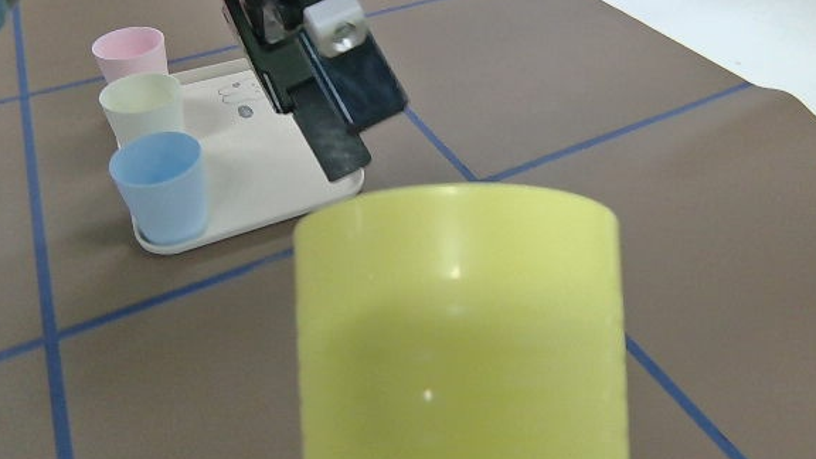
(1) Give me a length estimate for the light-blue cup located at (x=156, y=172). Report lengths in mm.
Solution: 102 millimetres
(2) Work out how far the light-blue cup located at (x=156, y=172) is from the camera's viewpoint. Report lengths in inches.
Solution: 23.7 inches
